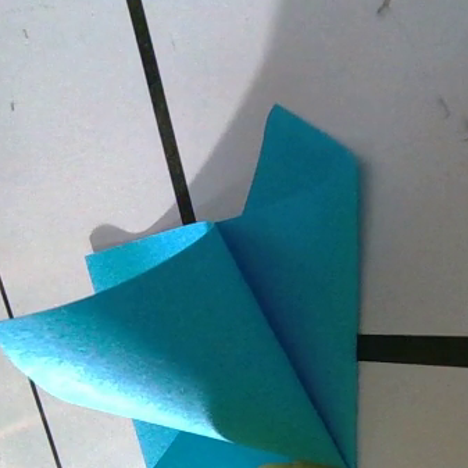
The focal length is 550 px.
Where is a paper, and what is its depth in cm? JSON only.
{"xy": [217, 332], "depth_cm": 7.8}
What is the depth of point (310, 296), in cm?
7.6
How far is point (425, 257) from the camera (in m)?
0.066
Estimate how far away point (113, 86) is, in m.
0.099
